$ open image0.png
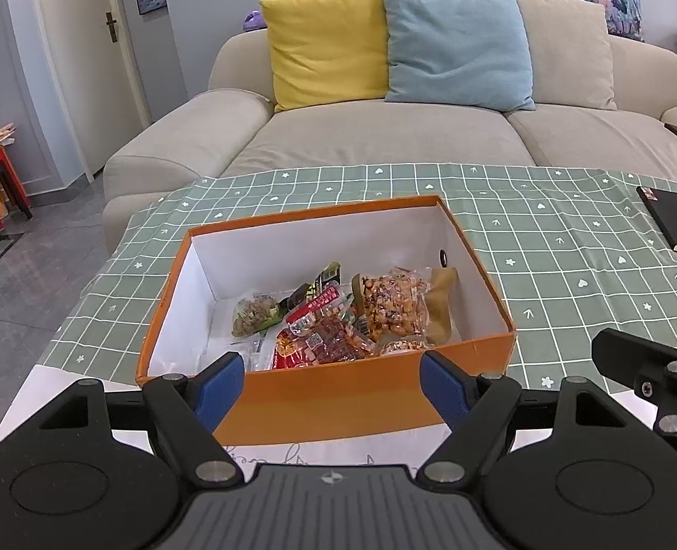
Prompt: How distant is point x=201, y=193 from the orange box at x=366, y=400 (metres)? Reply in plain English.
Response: The estimated distance from point x=201, y=193 to the orange box at x=366, y=400 is 0.617 metres.

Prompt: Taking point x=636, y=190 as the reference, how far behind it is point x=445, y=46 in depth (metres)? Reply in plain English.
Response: The front-to-back separation from point x=636, y=190 back to point x=445, y=46 is 0.335 metres.

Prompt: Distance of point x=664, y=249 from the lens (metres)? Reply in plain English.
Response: The range from the camera to point x=664, y=249 is 0.465 metres.

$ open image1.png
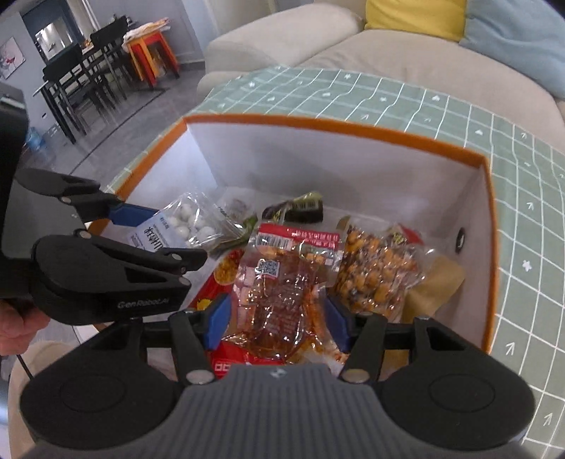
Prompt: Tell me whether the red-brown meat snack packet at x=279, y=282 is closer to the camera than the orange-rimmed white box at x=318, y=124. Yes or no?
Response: Yes.

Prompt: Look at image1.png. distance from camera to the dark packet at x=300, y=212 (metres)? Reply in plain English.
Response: The depth of the dark packet at x=300, y=212 is 0.214 metres.

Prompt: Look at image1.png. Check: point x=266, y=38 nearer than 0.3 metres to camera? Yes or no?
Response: No.

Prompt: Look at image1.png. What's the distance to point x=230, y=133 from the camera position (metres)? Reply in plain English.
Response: Relative to the camera, point x=230, y=133 sits at a depth of 0.246 metres.

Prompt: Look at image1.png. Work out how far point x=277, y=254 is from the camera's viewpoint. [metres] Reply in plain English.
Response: The image puts point x=277, y=254 at a depth of 0.160 metres.

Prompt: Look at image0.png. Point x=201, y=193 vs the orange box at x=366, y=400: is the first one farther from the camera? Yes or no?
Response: Yes.

